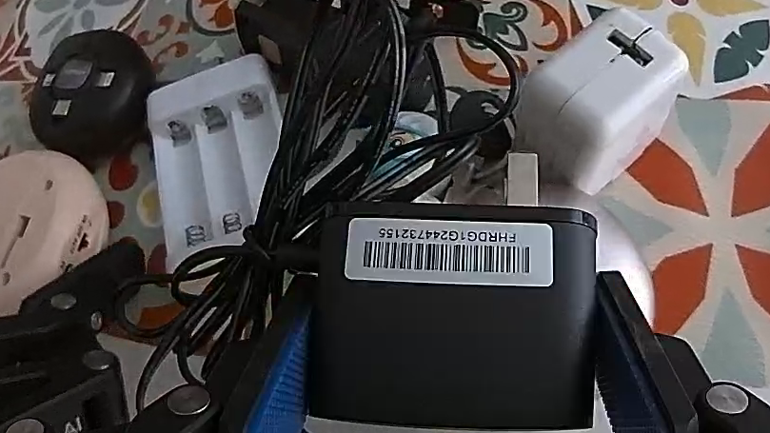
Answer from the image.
**Question:** In image pixels, stepping by dx = x of the white plug cube located at (605, 88) minus x of the black power adapter located at (451, 318) moves you which way, left or right?
**Answer:** right

**Question:** A person facing toward the camera: which side of the white plug cube located at (605, 88) is the black power adapter located at (451, 318) on for them, left or right?
**Answer:** right

